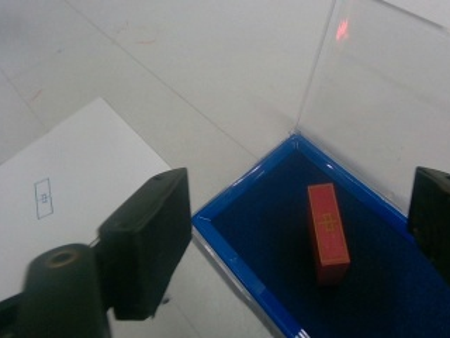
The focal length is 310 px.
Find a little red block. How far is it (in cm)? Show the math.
Location: (326, 233)
Edge pixels: (312, 236), (343, 232)
Size in the image = √((343 - 312)² + (236 - 232)²) = 31 px
True size ≈ 1.1 cm
Distance from the camera = focal length · true size / size in the image = 310 · 1.1 / 31 = 11.0 cm
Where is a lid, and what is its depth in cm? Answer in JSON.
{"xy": [431, 114], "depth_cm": 20.7}
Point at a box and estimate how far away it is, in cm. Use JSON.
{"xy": [270, 211], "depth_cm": 16.5}
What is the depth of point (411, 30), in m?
0.254
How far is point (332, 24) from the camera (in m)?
0.269
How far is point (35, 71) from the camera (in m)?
0.275
